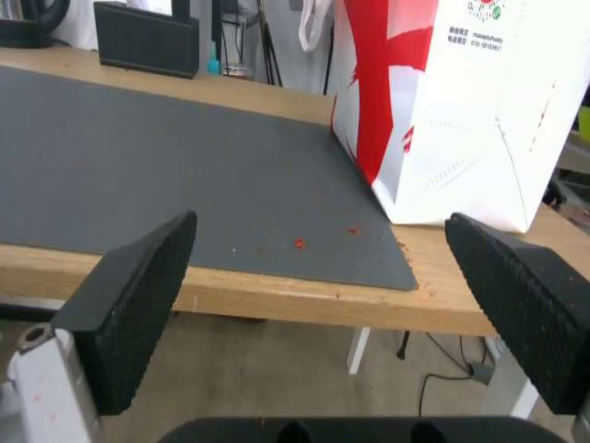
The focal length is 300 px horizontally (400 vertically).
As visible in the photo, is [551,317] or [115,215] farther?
[115,215]

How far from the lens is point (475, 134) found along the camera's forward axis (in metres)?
0.32

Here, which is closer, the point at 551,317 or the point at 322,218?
the point at 551,317

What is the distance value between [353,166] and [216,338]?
976 millimetres

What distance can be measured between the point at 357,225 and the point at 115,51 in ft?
2.11

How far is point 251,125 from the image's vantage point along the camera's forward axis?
0.52 meters

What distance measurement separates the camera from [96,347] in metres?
0.06

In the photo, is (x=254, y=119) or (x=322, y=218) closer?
(x=322, y=218)

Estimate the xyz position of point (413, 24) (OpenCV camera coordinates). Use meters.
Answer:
(0.120, -0.154, 0.307)

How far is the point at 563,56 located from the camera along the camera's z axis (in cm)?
29.5

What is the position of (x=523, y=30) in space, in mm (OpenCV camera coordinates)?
(220, -141, 288)

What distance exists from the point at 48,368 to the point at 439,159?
350 mm

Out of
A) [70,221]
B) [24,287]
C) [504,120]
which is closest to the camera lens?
[24,287]

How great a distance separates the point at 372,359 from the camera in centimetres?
131.6

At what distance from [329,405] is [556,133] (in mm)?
1008

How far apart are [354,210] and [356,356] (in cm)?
96.9

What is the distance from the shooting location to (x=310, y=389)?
1.16 meters

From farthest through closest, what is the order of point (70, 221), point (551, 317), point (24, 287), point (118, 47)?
point (118, 47) > point (70, 221) > point (24, 287) > point (551, 317)

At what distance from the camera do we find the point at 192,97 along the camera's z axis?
588 millimetres

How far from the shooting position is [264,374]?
1.16 m

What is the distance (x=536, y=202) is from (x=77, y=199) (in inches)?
19.22

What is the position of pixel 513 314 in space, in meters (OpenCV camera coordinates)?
(0.062, 0.020, 0.085)

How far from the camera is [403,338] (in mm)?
1421
